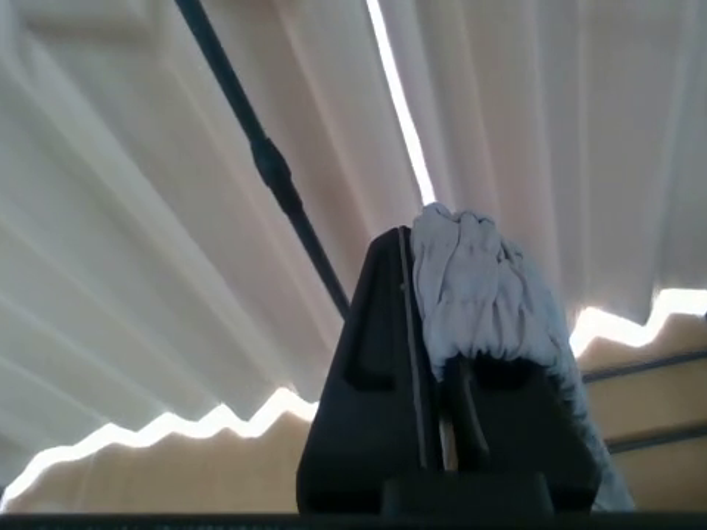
the spot at <389, 39> or the spot at <259, 424> nearer camera ... the spot at <389, 39>
depth to the spot at <703, 119> ... 757 mm
the spot at <563, 62> depth (from camera) ... 689 mm
the spot at <72, 240> range from camera ... 877 mm
3D distance between the spot at <703, 119> and the spot at <389, 39> ... 543 mm
depth at the spot at <532, 175> ... 823 mm
the spot at <461, 190> z distance from camera ... 844 mm
